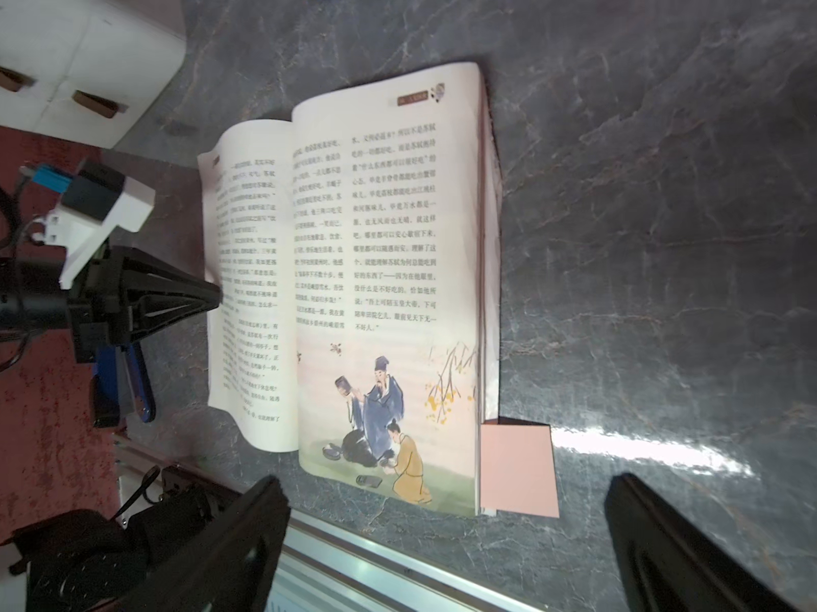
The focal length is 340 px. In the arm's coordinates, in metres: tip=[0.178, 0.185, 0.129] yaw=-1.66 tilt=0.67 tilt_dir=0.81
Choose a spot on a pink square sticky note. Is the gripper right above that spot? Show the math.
Pink square sticky note: at (518, 469)
Spot straight below the gripper: (558, 382)
Offset right in the picture ≈ -0.022 m
Offset up in the picture ≈ -0.054 m
Picture right, in the arm's axes = (cos(yaw), sin(yaw)) = (cos(-1.66), sin(-1.66)) = (-0.089, -0.996)
Picture up, in the arm's axes = (-sin(yaw), cos(yaw)) = (0.996, -0.089)
Move = offset right * picture right + offset up * picture up = -0.022 * (-0.089, -0.996) + (-0.054) * (0.996, -0.089) = (-0.052, 0.027) m
Target = tip + move = (0.178, 0.185) + (-0.052, 0.027) = (0.126, 0.212) m
Length of the move = sqrt((-0.052)^2 + 0.027^2) = 0.059 m
Lined up (within 0.02 m)? 0.059 >= 0.02, so no
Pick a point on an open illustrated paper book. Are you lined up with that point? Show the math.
Open illustrated paper book: at (383, 212)
Spot straight below the gripper: (558, 382)
Offset right in the picture ≈ -0.120 m
Offset up in the picture ≈ 0.099 m
Picture right, in the arm's axes = (cos(yaw), sin(yaw)) = (cos(-1.66), sin(-1.66)) = (-0.089, -0.996)
Picture up, in the arm's axes = (-sin(yaw), cos(yaw)) = (0.996, -0.089)
Move = offset right * picture right + offset up * picture up = -0.120 * (-0.089, -0.996) + 0.099 * (0.996, -0.089) = (0.109, 0.111) m
Target = tip + move = (0.178, 0.185) + (0.109, 0.111) = (0.287, 0.296) m
Length of the move = sqrt(0.109^2 + 0.111^2) = 0.156 m
Lined up (within 0.02 m)? 0.156 >= 0.02, so no
